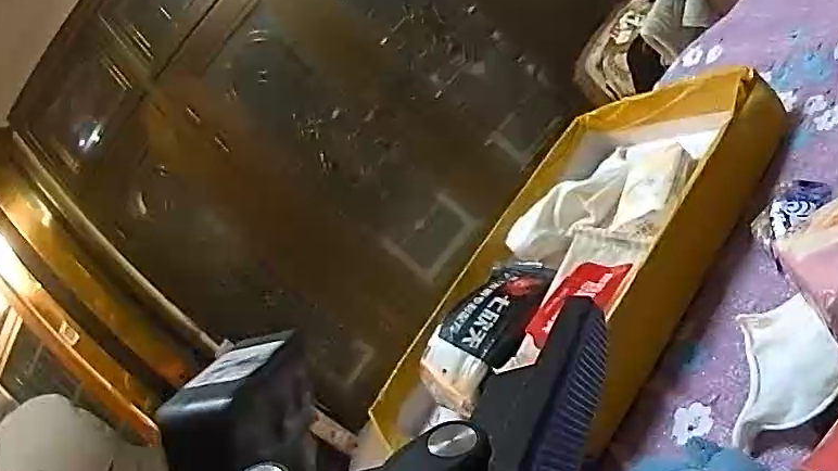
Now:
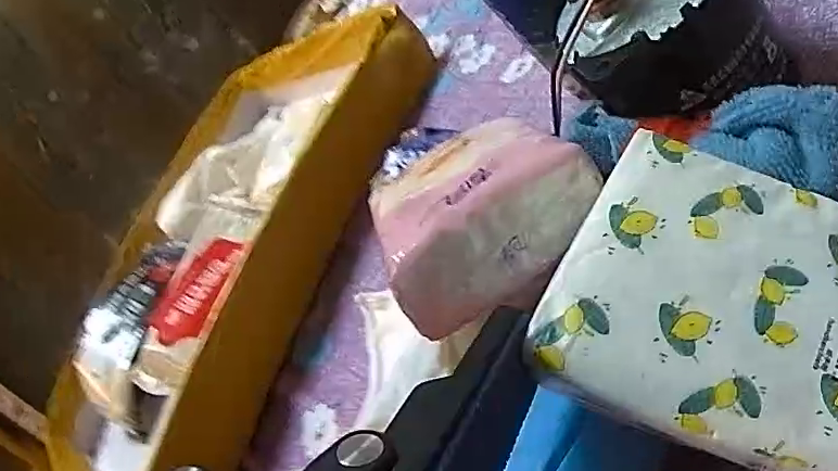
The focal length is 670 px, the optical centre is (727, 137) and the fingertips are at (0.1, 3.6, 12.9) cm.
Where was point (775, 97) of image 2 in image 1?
out of view
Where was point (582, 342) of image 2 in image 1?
out of view
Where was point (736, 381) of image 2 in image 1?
out of view
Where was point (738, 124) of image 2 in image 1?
out of view
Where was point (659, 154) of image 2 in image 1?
out of view
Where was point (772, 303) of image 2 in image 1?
out of view
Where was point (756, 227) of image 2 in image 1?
out of view
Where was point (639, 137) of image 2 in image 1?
out of view
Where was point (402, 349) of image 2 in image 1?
[792, 358]
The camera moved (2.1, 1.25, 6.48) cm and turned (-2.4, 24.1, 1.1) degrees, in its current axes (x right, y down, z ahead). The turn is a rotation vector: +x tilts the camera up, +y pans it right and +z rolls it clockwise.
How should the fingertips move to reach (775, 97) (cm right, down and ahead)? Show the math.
In image 1: out of view, so can't triangulate
Estimated depth ≈ 15.7 cm
Right of the camera = (x - centre x) * depth / focal length = (775 - 727) * 15.7 / 670 = 1.1 cm
Down from the camera = (y - centre y) * depth / focal length = (97 - 137) * 15.7 / 670 = -0.9 cm
From the fingertips = (right, down, depth) - fingertips = (1.1, -0.9, 15.7) - (0.1, 3.6, 12.9) = (1.0, -4.5, 2.8) cm
Between the fingers? no
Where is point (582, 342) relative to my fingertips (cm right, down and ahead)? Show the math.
In image 1: out of view, so can't triangulate
Estimated depth ≈ 11.1 cm
Right of the camera ≈ -2.5 cm
Down from the camera ≈ 3.6 cm
From the fingertips = (right, down, depth) - fingertips = (-2.5, 3.6, 11.1) - (0.1, 3.6, 12.9) = (-2.6, 0.0, -1.8) cm
Between the fingers? maybe
